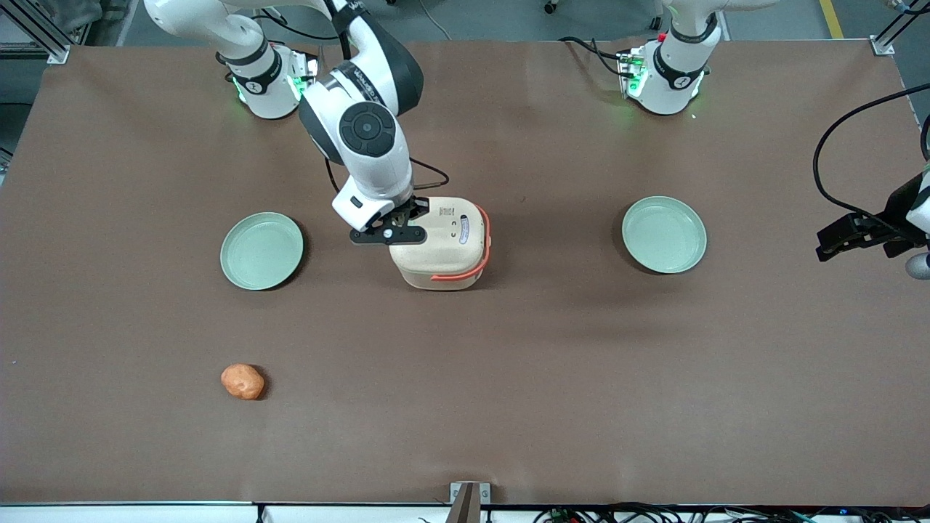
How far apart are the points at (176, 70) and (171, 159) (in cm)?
30.1
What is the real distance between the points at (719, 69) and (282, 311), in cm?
132.4
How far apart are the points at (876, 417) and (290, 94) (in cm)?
154.4
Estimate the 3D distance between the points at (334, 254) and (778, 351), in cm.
103.4
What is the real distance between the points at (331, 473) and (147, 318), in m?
0.568
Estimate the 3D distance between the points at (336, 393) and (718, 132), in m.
1.148
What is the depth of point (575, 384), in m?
1.031
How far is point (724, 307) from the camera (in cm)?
109.0
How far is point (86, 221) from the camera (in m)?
1.195
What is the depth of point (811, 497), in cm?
94.7
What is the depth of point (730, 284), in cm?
111.1
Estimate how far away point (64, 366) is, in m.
1.067
